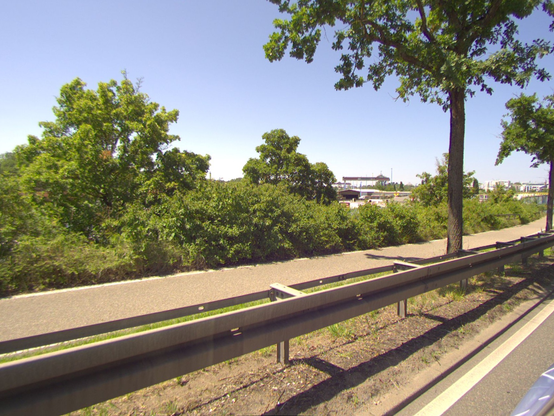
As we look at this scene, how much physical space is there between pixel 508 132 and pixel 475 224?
14.3 ft

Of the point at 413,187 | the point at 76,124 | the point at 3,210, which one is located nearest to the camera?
the point at 3,210

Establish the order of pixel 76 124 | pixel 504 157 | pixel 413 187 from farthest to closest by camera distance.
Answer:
1. pixel 413 187
2. pixel 504 157
3. pixel 76 124

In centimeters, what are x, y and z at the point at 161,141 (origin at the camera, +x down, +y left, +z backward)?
(-151, 272, -808)

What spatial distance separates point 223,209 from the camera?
7603mm

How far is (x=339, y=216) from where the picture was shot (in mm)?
9486

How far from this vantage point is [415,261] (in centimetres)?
796

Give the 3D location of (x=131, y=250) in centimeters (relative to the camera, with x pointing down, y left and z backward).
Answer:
(68, 240, -570)

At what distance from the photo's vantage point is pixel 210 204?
6.96 meters

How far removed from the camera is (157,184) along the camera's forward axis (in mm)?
7422

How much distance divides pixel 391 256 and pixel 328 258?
182 cm

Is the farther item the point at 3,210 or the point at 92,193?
the point at 92,193

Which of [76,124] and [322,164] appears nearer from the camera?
[76,124]

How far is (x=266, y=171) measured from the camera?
1521 centimetres

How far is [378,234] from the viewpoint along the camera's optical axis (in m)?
10.5

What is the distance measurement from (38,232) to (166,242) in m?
1.97

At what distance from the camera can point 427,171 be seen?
2402cm

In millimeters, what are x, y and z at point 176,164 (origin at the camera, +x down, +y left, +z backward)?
(-1083, 2630, -8957)

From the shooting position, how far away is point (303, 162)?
1535 centimetres

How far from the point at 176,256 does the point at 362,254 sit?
4.64 m

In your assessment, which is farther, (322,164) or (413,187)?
(413,187)

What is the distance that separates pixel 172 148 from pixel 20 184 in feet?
13.0

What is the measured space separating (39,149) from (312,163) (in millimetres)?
13168
